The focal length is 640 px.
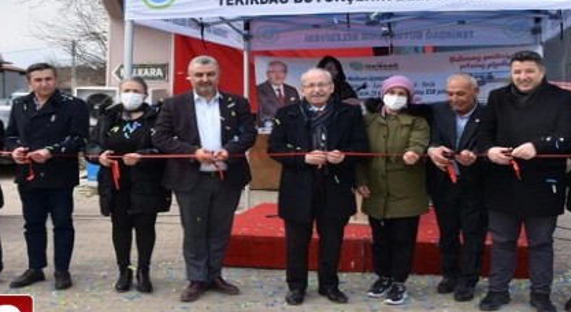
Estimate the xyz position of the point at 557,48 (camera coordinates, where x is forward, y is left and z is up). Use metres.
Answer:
(8.94, -3.86, 1.52)

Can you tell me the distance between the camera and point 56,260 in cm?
487

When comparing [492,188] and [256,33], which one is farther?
[256,33]

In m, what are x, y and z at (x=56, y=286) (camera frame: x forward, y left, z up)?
(4.82, 1.70, -0.97)

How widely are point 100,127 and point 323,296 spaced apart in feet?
6.49

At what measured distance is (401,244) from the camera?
4.29 metres

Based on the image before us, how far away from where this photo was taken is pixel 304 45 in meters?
7.26

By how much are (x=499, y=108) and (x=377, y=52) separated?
394 centimetres

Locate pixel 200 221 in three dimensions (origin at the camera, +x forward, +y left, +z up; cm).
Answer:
(448, 59, -45)

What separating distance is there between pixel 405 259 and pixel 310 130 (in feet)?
3.57

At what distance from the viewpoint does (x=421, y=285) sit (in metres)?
4.85

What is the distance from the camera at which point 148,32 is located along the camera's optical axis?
40.0 ft

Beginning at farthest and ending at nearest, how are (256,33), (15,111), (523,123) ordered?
(256,33), (15,111), (523,123)

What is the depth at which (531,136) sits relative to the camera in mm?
3900

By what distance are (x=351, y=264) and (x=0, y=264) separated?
8.96 feet

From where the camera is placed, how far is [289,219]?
14.1ft

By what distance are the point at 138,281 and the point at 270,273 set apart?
41.9 inches

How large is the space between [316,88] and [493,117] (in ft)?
3.80

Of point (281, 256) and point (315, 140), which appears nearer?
point (315, 140)

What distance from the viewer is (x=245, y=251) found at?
533cm

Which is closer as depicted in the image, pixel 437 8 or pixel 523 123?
pixel 523 123

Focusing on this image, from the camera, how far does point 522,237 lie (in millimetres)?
5113

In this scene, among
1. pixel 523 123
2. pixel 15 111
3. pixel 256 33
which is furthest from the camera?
pixel 256 33
